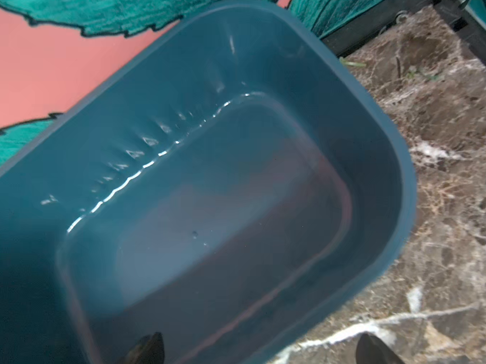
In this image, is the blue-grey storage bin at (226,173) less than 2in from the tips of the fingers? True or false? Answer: false
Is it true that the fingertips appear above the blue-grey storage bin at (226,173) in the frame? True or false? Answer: false
